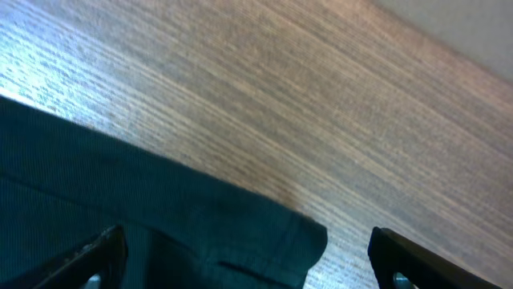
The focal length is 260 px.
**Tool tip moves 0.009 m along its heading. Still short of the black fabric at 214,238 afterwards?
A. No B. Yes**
B

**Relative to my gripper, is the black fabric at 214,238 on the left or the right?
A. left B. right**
A

